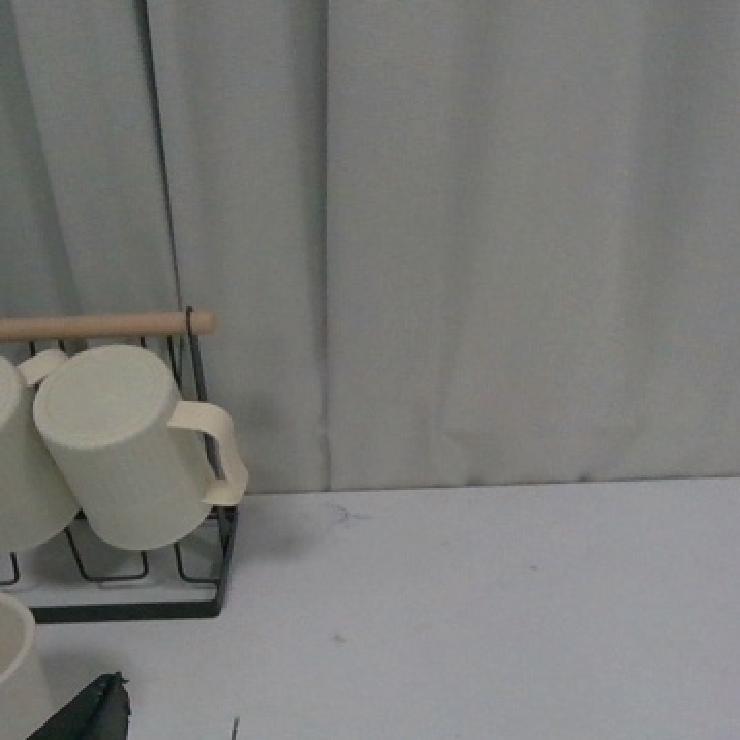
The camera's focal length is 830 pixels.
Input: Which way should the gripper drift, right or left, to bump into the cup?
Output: Left
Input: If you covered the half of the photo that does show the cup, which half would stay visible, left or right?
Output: Right
